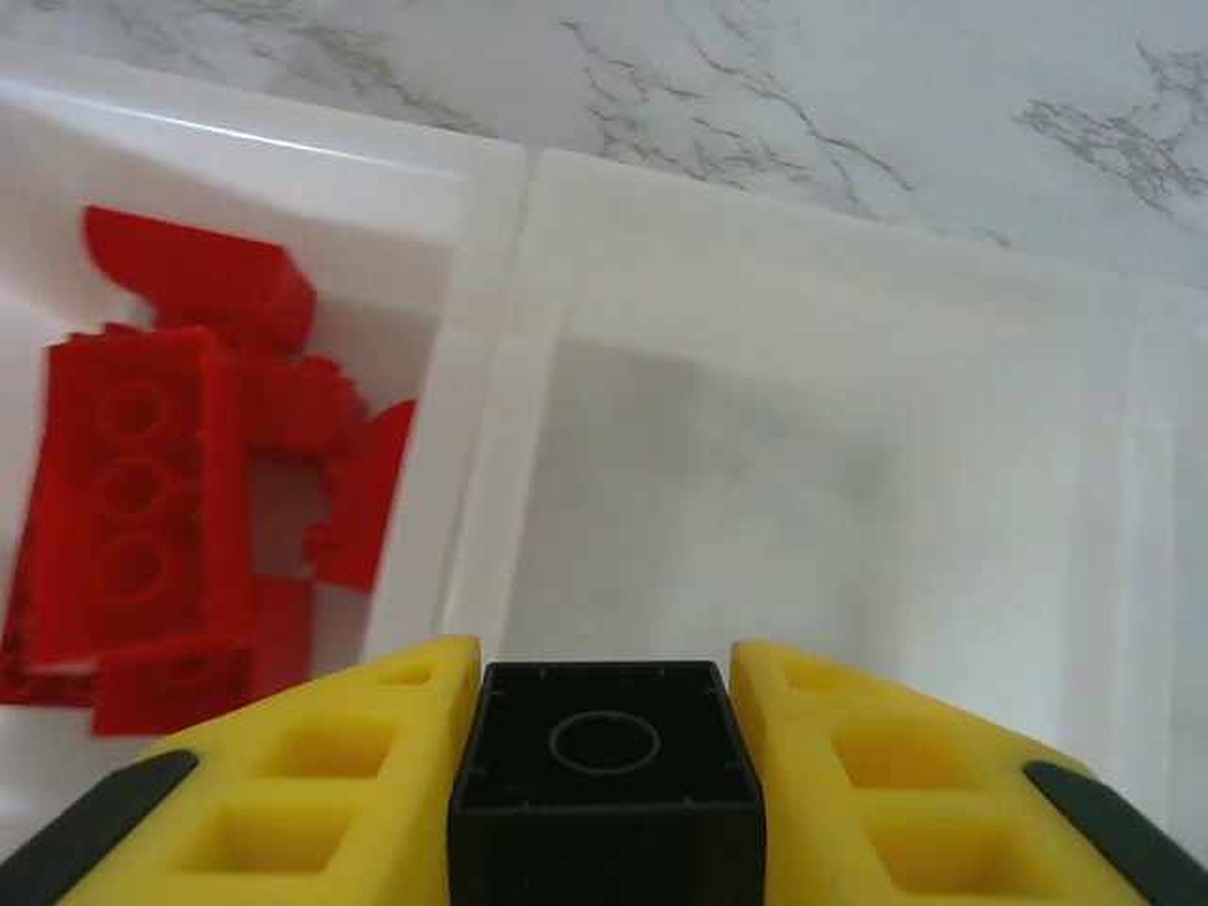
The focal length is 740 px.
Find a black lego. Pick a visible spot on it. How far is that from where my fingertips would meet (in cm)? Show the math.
Where the fingertips would meet: pixel (608, 680), depth ~ 9.5 cm
Black lego: pixel (604, 754), depth ~ 8.0 cm
Ahead = object depth - fingertip depth = 8.0 - 9.5 = -1.5 cm
Right of the fingertips ~ -0.1 cm
Down from the fingertips ~ 0.4 cm
Total distance = sqrt(ahead**2 + right**2 + down**2) = sqrt((-1.5)**2 + (-0.1)**2 + 0.4**2) = 1.6 cm
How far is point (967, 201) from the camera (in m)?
0.24
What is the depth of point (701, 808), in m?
0.07
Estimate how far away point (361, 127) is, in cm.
13.8
